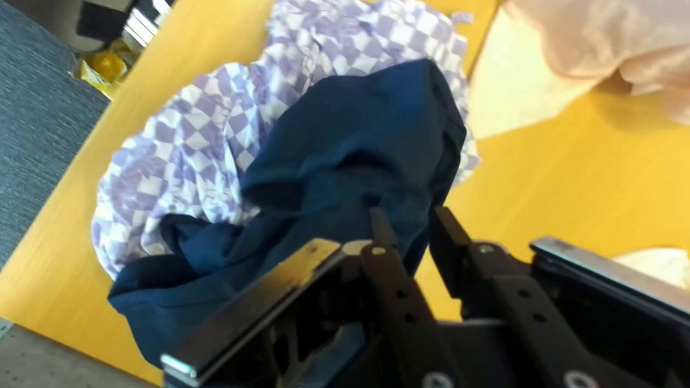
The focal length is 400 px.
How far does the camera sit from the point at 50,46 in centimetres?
105.5

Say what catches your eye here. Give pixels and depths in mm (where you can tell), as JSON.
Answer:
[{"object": "navy cloth", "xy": [356, 134]}, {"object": "checkered cloth", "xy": [177, 156], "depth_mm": 307}]

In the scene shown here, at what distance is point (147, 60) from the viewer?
0.33m

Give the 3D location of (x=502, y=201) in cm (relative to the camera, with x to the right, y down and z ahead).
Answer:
(16.9, 0.9, 42.5)

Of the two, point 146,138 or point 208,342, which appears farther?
point 146,138

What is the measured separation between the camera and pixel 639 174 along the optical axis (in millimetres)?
454

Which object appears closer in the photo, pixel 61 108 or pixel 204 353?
pixel 204 353

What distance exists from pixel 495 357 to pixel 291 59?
0.27 meters

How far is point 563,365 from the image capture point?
74 mm

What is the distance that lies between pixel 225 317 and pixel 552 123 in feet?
1.36

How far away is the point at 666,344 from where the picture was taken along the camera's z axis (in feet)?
0.32

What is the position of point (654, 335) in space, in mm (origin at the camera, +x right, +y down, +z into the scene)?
(79, 36, 101)

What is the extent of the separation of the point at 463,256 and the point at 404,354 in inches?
2.36

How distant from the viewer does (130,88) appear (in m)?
0.33

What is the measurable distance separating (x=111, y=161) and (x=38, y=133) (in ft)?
3.40

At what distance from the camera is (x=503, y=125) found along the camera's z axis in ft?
1.32

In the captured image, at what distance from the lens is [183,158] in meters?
0.31

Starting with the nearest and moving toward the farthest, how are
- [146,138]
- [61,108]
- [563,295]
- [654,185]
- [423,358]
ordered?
1. [423,358]
2. [563,295]
3. [146,138]
4. [654,185]
5. [61,108]
